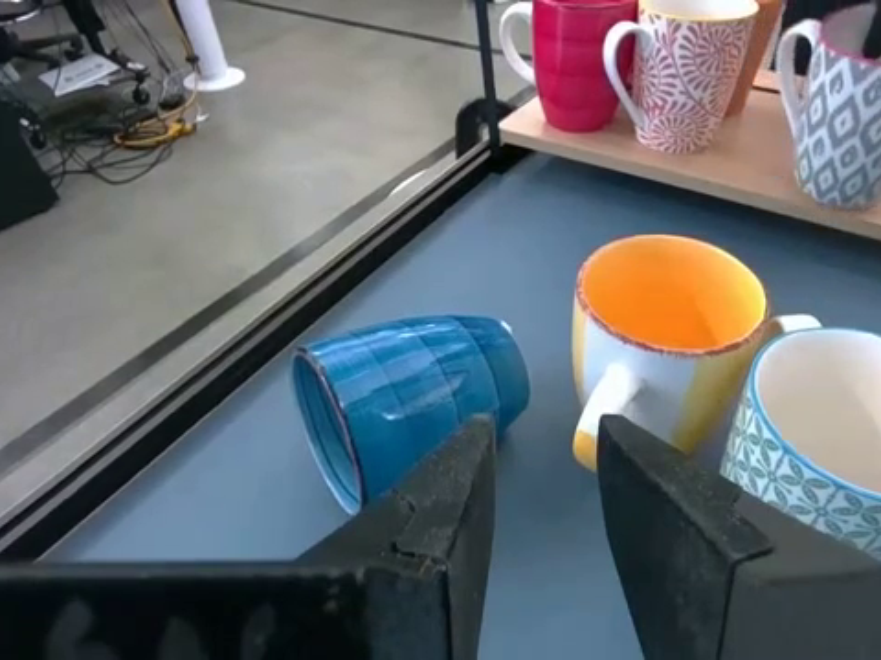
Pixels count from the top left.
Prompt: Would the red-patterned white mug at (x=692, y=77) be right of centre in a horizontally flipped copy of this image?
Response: no

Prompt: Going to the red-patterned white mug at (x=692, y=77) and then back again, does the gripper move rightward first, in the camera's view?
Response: yes

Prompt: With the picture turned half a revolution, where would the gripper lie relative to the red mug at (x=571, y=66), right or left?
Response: right

